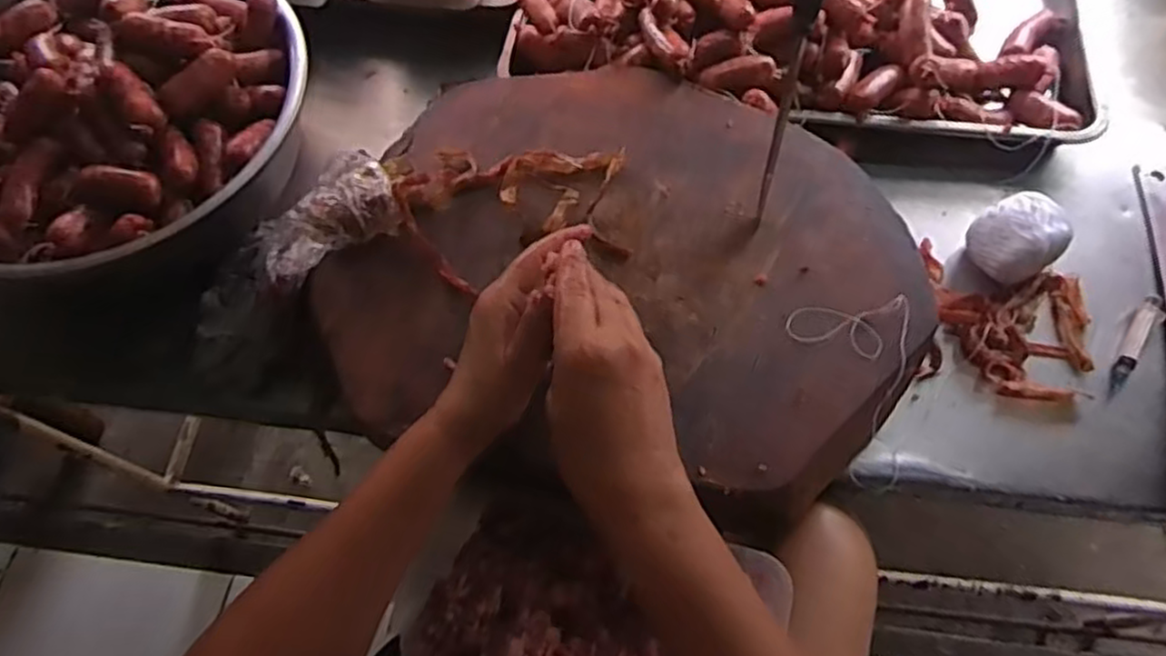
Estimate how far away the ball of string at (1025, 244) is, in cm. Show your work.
Edges: (976, 266), (1060, 206)
True span ≈ 8.9 cm
Span in the image = sqrt((1060 - 976)^2 + (266 - 206)^2) = 103 px
Focal length ≈ 710 px
Distance = focal length * true span / span in the image = 710 * 8.9 / 103 = 61.3 cm
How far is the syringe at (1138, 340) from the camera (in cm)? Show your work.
Edges: (1162, 303), (1107, 393)
True span ≈ 8.8 cm
Span in the image = sqrt((1162 - 1107)^2 + (393 - 303)^2) = 105 px
Distance = focal length * true span / span in the image = 710 * 8.8 / 105 = 59.5 cm
